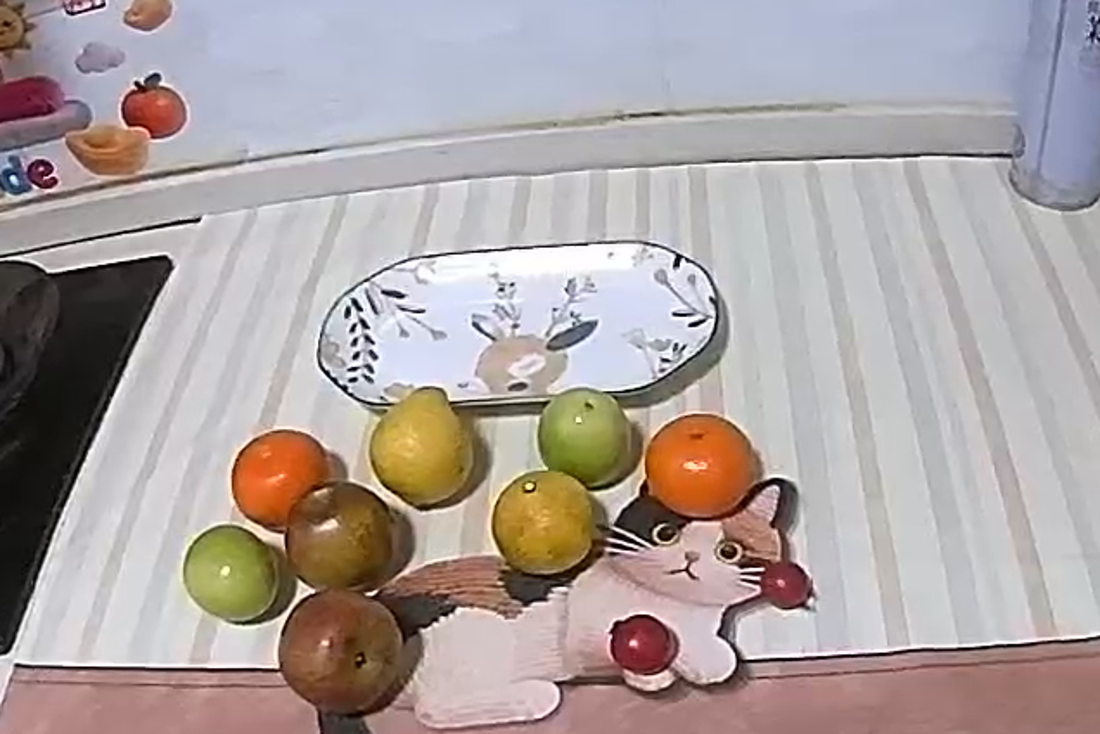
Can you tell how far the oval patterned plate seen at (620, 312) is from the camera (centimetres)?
74.4 centimetres.
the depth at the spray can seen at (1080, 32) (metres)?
Close to 0.685 metres.
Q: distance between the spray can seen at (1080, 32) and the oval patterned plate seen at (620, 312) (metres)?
I'd say 0.402 metres.
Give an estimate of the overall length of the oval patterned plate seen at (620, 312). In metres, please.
Somewhere around 0.281 metres.
